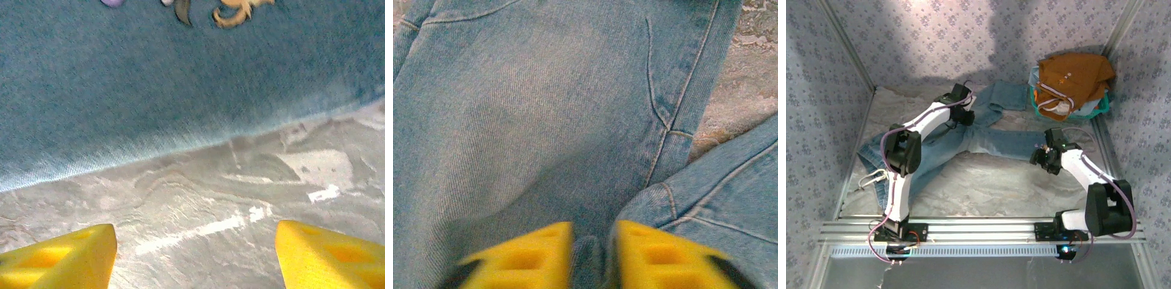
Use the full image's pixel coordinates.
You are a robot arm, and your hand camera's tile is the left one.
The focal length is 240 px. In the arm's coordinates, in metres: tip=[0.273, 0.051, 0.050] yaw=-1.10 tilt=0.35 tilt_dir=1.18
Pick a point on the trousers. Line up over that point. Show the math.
Trousers: at (180, 78)
Going straight down, the gripper lands at: (211, 197)
Offset right in the image ≈ -0.015 m
Offset up in the image ≈ 0.064 m
Image right, in the arm's axes = (cos(yaw), sin(yaw)) = (cos(-1.10), sin(-1.10)) = (0.454, -0.891)
Image up, in the arm's axes = (-sin(yaw), cos(yaw)) = (0.891, 0.454)
Move = offset right * image right + offset up * image up = -0.015 * (0.454, -0.891) + 0.064 * (0.891, 0.454) = (0.050, 0.042) m
New position = tip + move = (0.273, 0.051) + (0.050, 0.042) = (0.323, 0.093) m
Length of the move = sqrt(0.050^2 + 0.042^2) = 0.065 m
Lined up already (within 0.02 m)? 0.065 >= 0.02, so no
